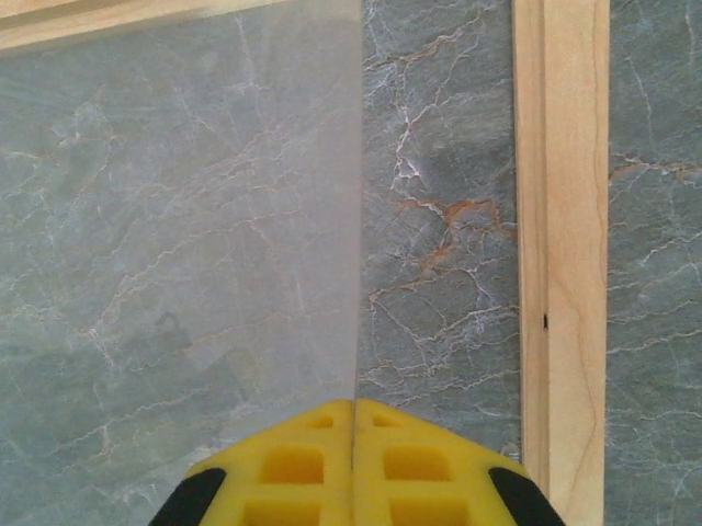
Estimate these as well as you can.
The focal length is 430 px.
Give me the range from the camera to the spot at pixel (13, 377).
Its depth is about 191 millimeters.
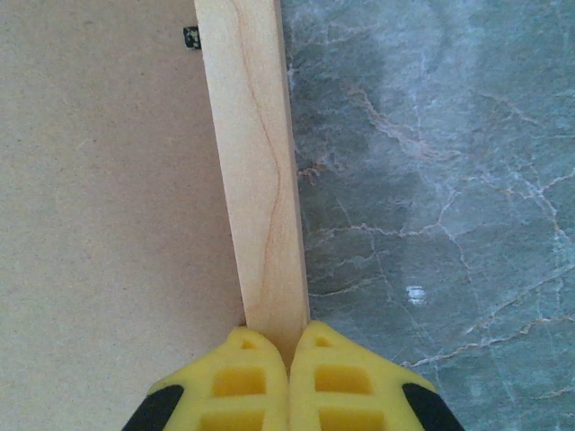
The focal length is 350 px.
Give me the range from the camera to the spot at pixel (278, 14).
Its depth is about 71 millimeters.
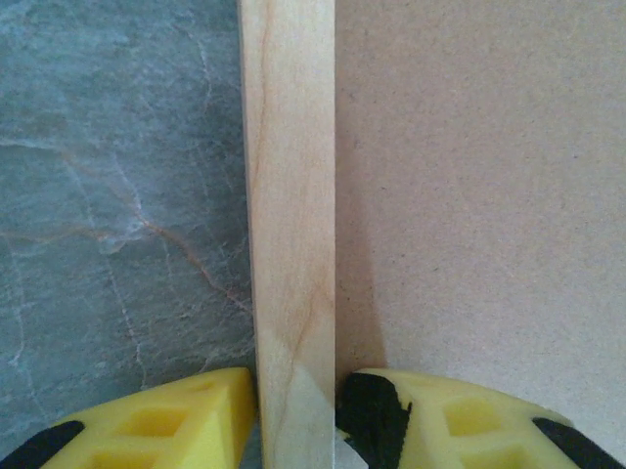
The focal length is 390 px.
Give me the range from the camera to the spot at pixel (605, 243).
Its depth is about 100 millimeters.
